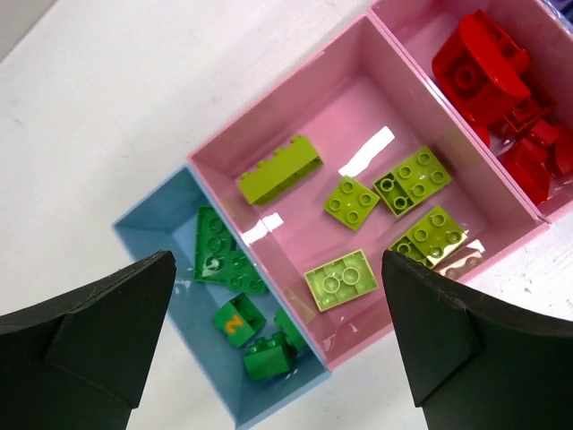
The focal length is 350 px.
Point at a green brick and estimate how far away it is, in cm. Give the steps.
Position in the image: (421, 175)
Endpoints: (385, 201), (439, 162)
Apparent size = sqrt((439 - 385)**2 + (201 - 162)**2) = 67 px
Actual size ~ 4.7 cm
Depth = focal length * actual size / apparent size = 350 * 4.7 / 67 = 24.6 cm
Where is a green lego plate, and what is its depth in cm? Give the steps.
Position in the image: (436, 235)
Endpoints: (414, 226), (443, 258)
Apparent size = sqrt((443 - 414)**2 + (258 - 226)**2) = 43 px
Actual size ~ 3.0 cm
Depth = focal length * actual size / apparent size = 350 * 3.0 / 43 = 24.4 cm
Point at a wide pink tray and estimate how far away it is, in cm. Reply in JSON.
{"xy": [367, 105], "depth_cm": 27.9}
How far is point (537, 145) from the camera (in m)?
0.238
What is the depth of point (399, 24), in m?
0.251
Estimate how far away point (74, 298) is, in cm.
9.3
